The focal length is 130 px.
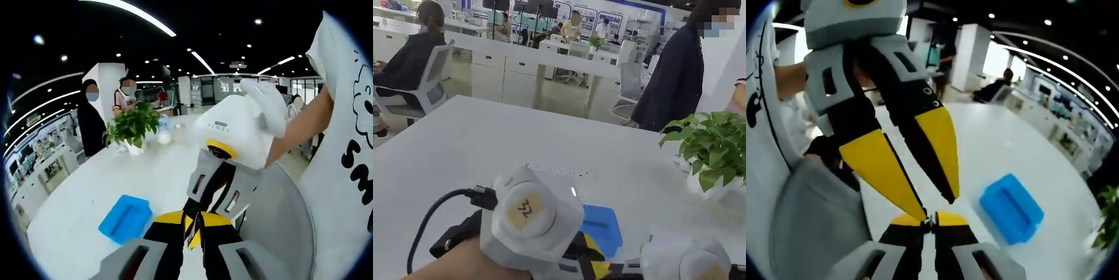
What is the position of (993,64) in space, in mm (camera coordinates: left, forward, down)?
(-2313, 4030, -2868)

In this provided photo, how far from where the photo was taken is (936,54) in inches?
57.89

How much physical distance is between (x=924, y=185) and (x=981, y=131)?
1.312 ft

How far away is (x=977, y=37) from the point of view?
274.2cm

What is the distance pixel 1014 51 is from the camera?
3.80 metres

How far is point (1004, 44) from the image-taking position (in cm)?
350.3

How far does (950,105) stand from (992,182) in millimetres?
558

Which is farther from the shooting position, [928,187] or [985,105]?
[985,105]

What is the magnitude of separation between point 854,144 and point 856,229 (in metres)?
0.24

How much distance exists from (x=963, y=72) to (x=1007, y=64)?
249.2 centimetres

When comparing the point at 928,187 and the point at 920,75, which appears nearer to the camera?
the point at 920,75

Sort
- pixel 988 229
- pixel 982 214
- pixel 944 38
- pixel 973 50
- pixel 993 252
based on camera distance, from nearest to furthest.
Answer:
pixel 993 252 → pixel 988 229 → pixel 982 214 → pixel 944 38 → pixel 973 50

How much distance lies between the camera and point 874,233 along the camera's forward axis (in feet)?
0.64

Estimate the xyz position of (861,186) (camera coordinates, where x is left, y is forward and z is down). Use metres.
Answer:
(0.169, 0.276, 0.111)

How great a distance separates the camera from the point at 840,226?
15.9 centimetres

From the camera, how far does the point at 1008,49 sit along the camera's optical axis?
3.74 meters

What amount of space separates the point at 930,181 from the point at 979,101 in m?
1.61

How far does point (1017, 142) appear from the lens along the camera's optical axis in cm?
59.2

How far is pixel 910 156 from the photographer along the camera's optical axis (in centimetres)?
39.0

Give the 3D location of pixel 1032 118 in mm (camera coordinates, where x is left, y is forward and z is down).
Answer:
(-1875, 1989, -437)

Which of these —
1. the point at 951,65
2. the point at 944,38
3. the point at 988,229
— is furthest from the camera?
the point at 951,65

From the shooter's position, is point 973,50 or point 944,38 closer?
point 944,38

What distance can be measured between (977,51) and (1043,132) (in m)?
2.76
